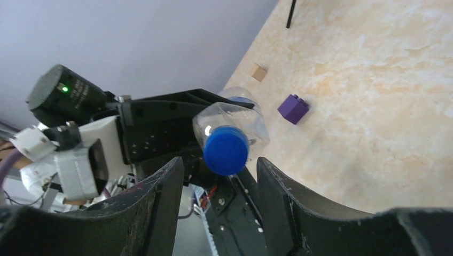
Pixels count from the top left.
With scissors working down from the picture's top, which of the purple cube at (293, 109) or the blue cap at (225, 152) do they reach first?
the purple cube

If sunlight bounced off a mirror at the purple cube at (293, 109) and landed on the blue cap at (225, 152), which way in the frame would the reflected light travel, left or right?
left

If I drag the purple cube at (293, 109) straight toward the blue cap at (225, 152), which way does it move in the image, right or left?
left

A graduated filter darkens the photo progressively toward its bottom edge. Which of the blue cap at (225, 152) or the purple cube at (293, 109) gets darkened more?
the blue cap

